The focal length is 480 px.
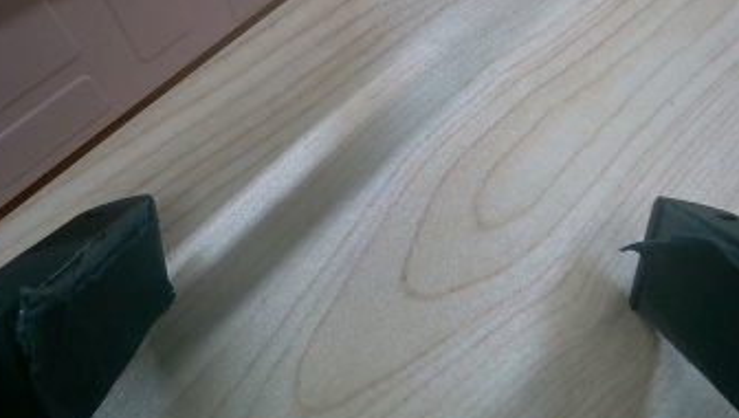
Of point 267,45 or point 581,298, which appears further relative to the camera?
point 267,45

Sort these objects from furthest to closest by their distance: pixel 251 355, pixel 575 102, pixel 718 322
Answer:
pixel 575 102 → pixel 251 355 → pixel 718 322

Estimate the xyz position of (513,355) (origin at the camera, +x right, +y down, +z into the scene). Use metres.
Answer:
(0.028, 0.028, 0.092)

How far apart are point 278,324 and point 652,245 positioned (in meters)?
0.069

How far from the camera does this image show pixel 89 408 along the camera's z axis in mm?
64

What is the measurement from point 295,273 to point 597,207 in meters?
0.067

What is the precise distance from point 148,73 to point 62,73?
0.020m

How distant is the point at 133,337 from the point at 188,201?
0.037 m

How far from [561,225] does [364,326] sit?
0.157 ft

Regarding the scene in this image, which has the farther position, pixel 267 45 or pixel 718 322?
pixel 267 45

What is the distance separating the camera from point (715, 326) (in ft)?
0.229

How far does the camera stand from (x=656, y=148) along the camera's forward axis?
0.367 ft

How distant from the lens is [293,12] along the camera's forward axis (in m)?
0.126

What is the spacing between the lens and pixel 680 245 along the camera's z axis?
0.075 m

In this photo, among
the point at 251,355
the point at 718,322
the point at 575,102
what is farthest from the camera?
the point at 575,102

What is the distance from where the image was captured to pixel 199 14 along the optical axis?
106 mm

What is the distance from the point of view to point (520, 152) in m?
0.111

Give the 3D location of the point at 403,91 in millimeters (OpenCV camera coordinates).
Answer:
(8, -28, 117)

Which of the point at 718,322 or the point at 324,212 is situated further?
the point at 324,212

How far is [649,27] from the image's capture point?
5.01 inches

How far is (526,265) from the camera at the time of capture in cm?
9.9

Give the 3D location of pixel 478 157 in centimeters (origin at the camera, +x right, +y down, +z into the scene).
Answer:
(2.5, -1.2, 11.0)

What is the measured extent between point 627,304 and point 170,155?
0.103 metres
